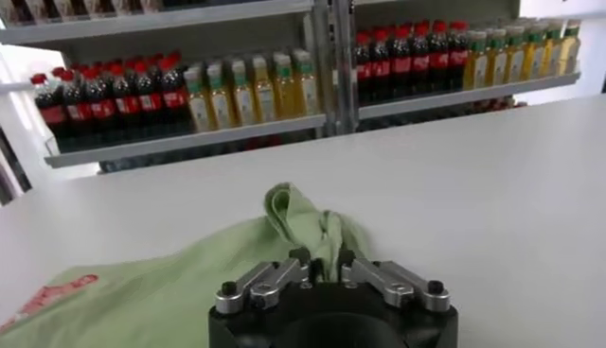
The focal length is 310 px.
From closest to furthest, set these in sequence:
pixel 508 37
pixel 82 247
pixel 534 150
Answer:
pixel 82 247, pixel 534 150, pixel 508 37

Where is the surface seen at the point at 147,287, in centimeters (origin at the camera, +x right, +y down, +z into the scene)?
(-14.2, 9.9, 28.2)

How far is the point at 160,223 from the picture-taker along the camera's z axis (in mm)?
378

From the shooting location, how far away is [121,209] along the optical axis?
42.2 cm

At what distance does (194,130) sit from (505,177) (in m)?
0.895

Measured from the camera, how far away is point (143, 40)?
118.8 cm

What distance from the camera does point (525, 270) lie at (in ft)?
0.820

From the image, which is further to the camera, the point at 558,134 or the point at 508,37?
the point at 508,37

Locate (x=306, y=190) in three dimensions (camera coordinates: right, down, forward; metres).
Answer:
(0.004, 0.015, 0.415)

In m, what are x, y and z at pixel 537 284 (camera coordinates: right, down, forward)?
(0.180, 0.081, 0.238)

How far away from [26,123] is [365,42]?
5.446ft

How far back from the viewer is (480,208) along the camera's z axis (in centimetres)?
33.3

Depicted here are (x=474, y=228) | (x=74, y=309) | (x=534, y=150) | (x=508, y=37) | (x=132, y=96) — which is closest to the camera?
(x=74, y=309)

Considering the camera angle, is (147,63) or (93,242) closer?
(93,242)

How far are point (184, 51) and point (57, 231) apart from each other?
1.027 m

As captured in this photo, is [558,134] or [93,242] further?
[558,134]

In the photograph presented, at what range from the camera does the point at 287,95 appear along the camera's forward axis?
1.031 metres

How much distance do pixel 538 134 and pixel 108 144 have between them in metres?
1.109

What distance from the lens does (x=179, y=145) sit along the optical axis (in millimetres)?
1001

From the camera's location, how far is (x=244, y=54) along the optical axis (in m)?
1.209

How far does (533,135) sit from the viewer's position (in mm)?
499

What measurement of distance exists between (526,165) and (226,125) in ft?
2.741

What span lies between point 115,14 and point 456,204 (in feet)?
3.369
